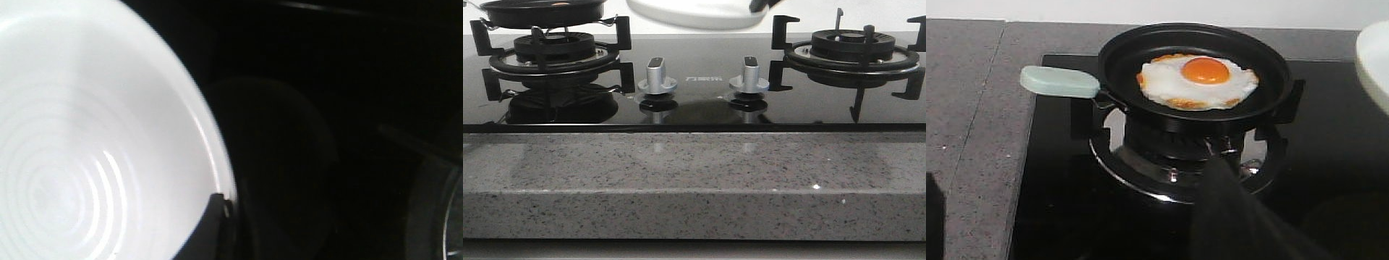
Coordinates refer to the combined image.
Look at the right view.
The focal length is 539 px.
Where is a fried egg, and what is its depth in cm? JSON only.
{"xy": [1197, 80], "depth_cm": 47.2}
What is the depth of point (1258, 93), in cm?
46.1
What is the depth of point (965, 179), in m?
0.475
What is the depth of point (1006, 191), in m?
0.462
